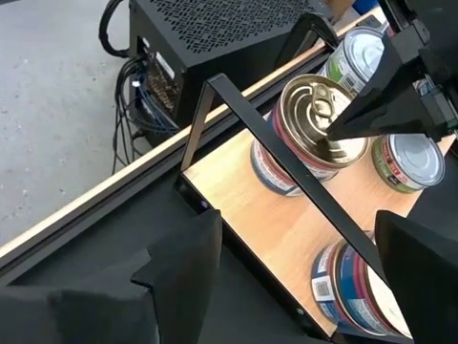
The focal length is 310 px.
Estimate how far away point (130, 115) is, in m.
0.988
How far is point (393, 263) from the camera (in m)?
0.092
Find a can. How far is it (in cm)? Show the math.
Pixel: (405, 153)
Endpoints: (373, 163), (444, 163)
Span in pixels = 444 − 373 = 71 px
Physical span ≈ 9.0 cm
Distance = focal length × physical span ÷ span in pixels = 310 × 9.0 ÷ 71 = 39.3 cm
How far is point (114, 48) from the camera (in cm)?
119.6
